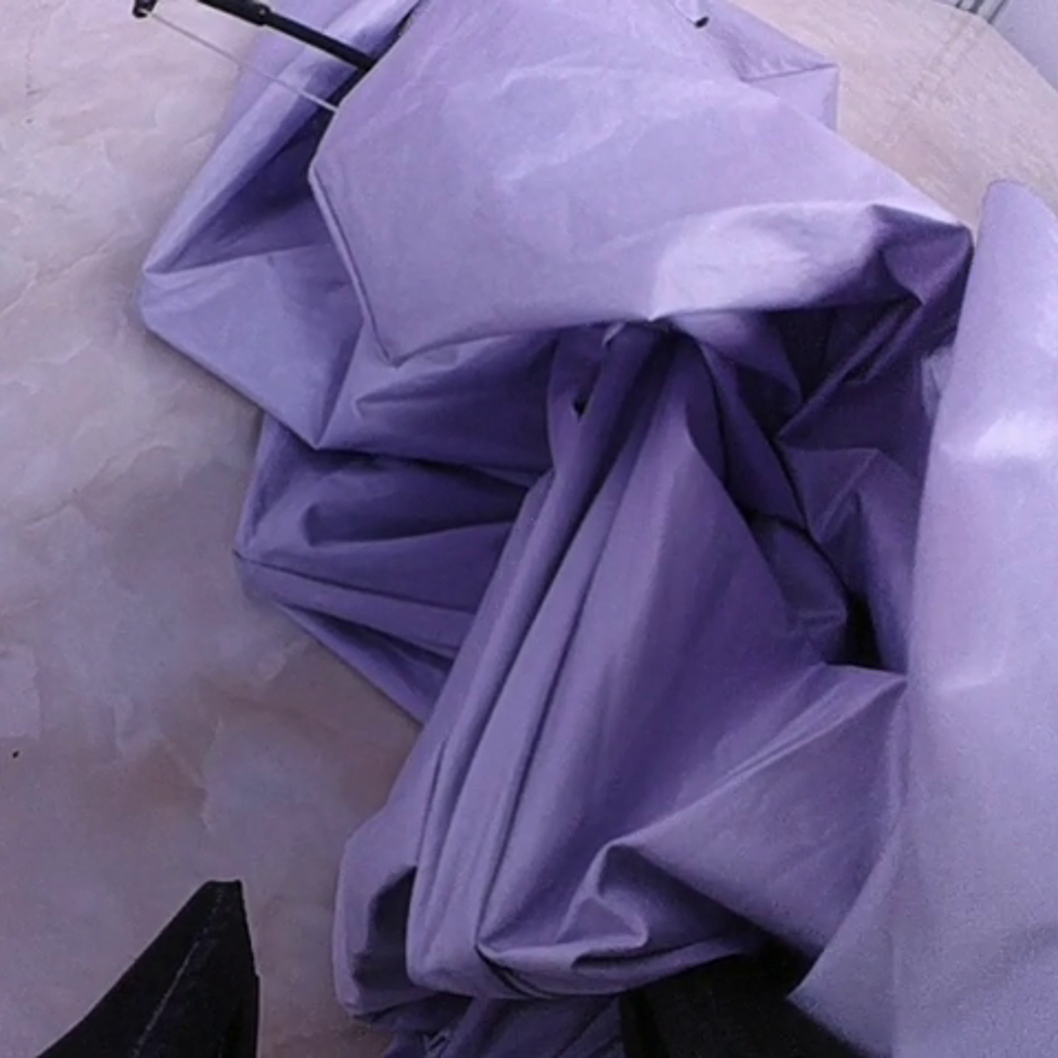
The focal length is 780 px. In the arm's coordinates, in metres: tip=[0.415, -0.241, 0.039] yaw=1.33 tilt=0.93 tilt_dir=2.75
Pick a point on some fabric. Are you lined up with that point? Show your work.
Fabric: pixel (708, 406)
Spot straight below the gripper: (439, 915)
Gap right in the image ≈ 0.025 m
Gap up in the image ≈ 0.056 m
Image right, in the arm's axes = (cos(yaw), sin(yaw)) = (cos(1.33), sin(1.33)) = (0.238, 0.971)
Image up, in the arm's axes = (-sin(yaw), cos(yaw)) = (-0.971, 0.238)
Move = gap right × image right + gap up × image up = 0.025 × (0.238, 0.971) + 0.056 × (-0.971, 0.238) = (-0.048, 0.038) m
Goal = tip + move = (0.415, -0.241) + (-0.048, 0.038) = (0.367, -0.203) m
Length of the move = √((-0.048)² + 0.038²) = 0.061 m
Lined up (within 0.02 m)? 0.061 ≥ 0.02, so no
